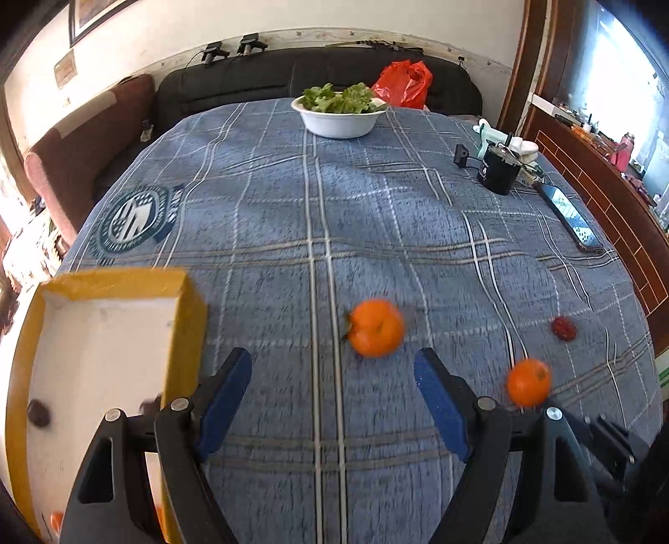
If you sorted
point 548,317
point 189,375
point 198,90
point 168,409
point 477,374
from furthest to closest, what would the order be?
point 198,90, point 548,317, point 477,374, point 189,375, point 168,409

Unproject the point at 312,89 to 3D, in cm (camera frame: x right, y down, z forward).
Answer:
(-3.4, -31.7, 33.7)

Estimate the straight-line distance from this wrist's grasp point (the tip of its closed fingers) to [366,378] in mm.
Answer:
47

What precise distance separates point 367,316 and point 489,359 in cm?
10.8

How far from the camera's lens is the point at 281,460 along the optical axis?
127mm

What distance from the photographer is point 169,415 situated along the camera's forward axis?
0.062 m

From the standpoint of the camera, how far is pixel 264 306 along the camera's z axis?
0.620ft

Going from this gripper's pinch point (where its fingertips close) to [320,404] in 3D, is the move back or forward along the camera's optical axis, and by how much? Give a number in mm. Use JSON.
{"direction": "forward", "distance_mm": 19}

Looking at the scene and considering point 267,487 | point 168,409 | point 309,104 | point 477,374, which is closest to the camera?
point 168,409

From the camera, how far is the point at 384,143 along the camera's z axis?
0.353 m

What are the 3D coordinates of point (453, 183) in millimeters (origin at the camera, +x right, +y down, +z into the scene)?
(150, -123, 280)

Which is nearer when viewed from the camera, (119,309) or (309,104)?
(119,309)

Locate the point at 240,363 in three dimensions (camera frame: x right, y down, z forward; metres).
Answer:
(-0.039, 0.034, 0.099)

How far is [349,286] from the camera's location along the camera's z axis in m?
0.199

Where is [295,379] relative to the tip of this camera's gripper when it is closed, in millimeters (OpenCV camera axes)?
(-25, 29, 29)

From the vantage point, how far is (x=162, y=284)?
16.3 centimetres

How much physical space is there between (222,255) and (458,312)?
8.13 inches

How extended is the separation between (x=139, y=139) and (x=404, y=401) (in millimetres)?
1639

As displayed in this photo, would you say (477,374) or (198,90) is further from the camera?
(198,90)

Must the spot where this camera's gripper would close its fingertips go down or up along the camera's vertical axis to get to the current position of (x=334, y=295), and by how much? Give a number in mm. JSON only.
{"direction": "up", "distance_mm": 24}

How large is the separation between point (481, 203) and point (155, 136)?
1.559 meters

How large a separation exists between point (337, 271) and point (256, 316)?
0.072m

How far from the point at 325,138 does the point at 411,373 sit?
34.7 cm

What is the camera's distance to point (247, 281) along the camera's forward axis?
0.660ft

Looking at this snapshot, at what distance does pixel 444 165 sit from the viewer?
324mm

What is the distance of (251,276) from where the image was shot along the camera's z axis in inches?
8.04

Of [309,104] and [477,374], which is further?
[309,104]
